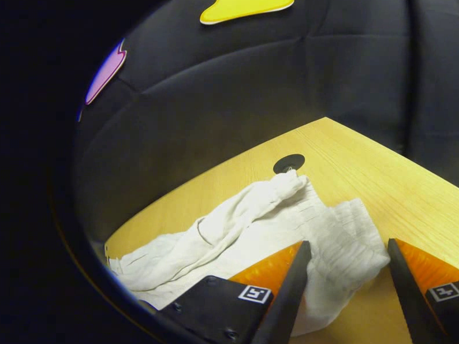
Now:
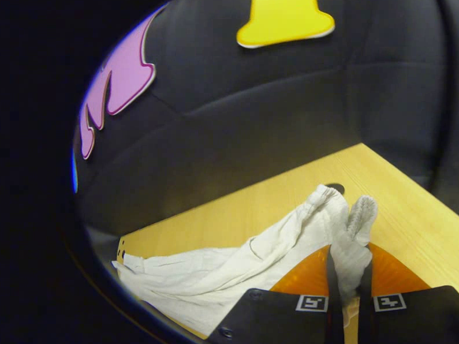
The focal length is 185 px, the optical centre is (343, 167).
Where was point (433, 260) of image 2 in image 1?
[418, 229]
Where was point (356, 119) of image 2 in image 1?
[317, 91]
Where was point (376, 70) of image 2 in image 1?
[337, 41]
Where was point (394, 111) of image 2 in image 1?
[357, 83]
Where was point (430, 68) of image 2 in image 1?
[393, 40]
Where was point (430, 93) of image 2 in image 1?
[395, 64]
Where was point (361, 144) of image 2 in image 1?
[324, 117]
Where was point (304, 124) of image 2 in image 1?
[262, 97]
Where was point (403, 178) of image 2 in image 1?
[369, 144]
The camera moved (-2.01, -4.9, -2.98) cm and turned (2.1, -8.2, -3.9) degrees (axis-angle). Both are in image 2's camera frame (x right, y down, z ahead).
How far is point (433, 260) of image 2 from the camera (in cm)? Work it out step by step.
Match in image 1: (418, 229)
Lens distortion: too large to triangulate
Depth by eye: about 17.4 cm
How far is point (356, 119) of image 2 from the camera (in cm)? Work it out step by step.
Match in image 1: (317, 91)
Lens distortion: too large to triangulate
Depth by eye: about 39.8 cm
